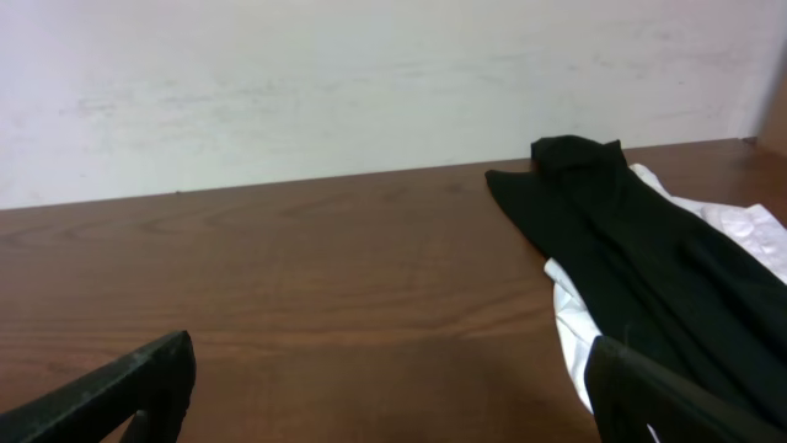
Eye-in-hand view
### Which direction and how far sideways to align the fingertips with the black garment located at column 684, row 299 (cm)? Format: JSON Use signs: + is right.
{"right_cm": 21.7}

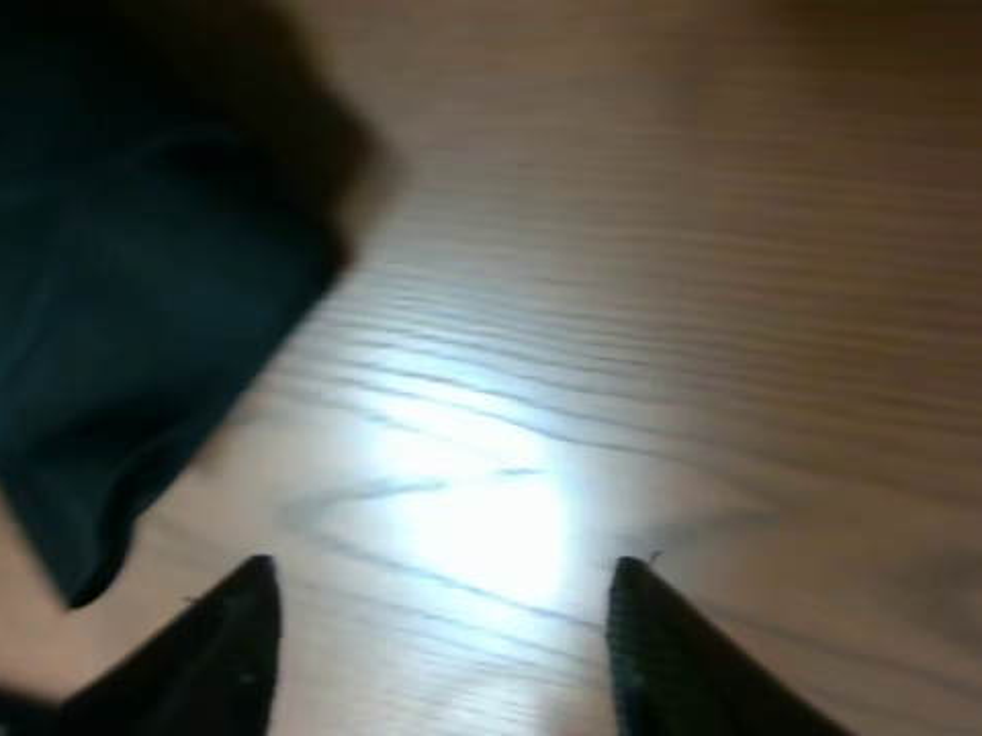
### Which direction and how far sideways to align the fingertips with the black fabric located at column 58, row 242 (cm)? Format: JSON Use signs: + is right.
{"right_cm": -11.2}

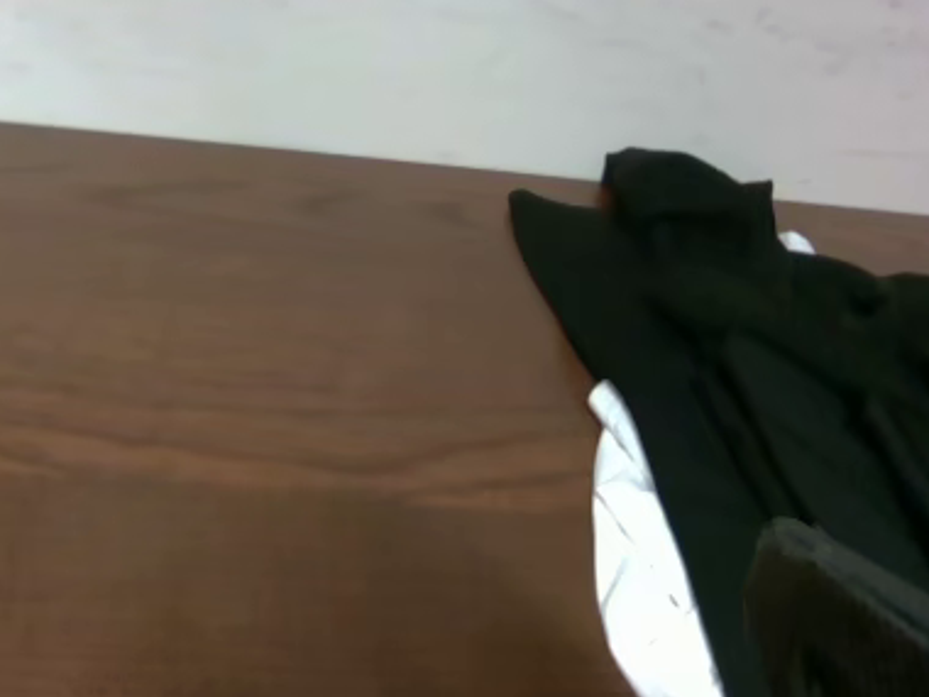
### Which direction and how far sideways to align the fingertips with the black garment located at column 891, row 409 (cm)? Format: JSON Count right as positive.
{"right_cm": 23.0}

